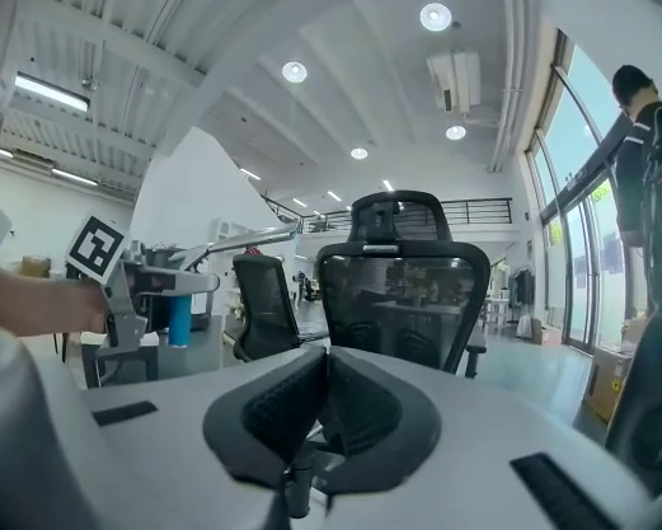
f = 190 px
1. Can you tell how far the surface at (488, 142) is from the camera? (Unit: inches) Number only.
148.4
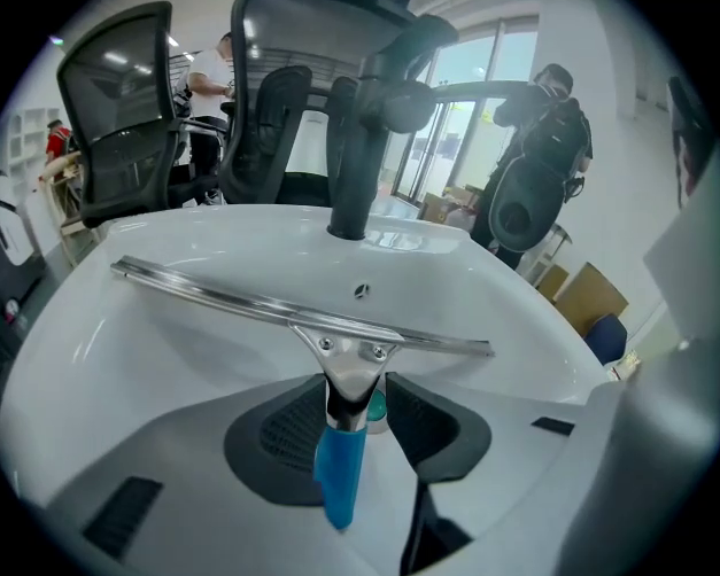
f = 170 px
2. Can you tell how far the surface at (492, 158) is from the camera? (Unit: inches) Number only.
78.7
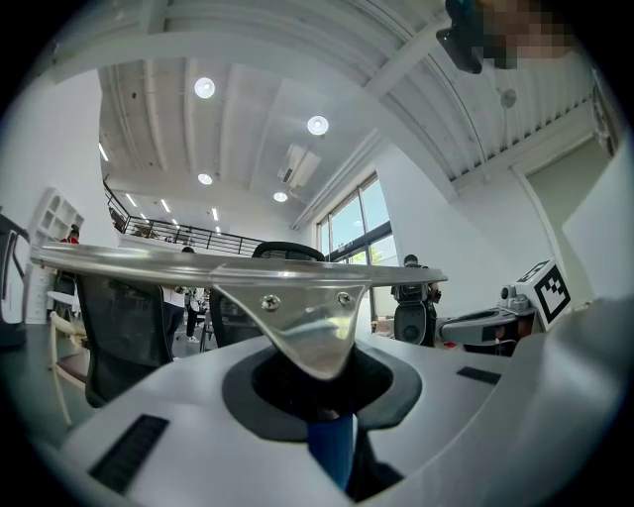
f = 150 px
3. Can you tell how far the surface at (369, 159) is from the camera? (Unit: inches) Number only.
141.8
